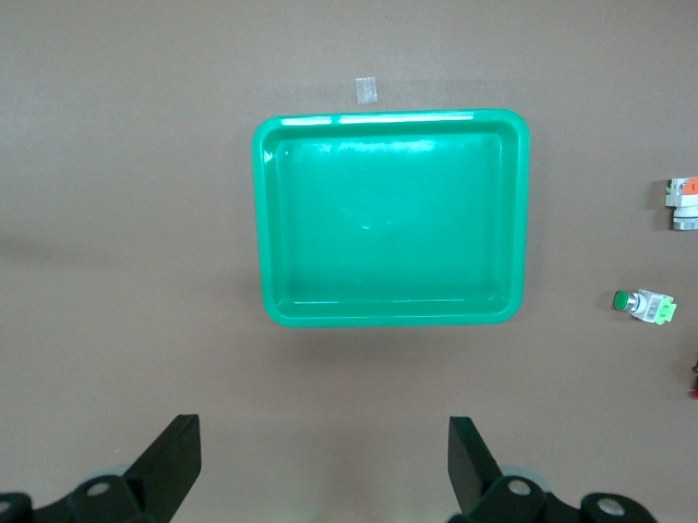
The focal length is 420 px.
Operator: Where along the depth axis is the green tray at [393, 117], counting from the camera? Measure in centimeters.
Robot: 50.9 centimeters.
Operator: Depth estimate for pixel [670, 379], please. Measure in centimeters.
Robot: 59.0 centimeters.
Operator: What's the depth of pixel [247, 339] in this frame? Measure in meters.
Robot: 0.604 meters.
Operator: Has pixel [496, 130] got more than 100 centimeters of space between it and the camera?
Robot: No.
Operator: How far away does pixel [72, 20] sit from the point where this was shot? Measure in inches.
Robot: 20.3 inches.
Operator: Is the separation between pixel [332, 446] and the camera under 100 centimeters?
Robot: Yes.
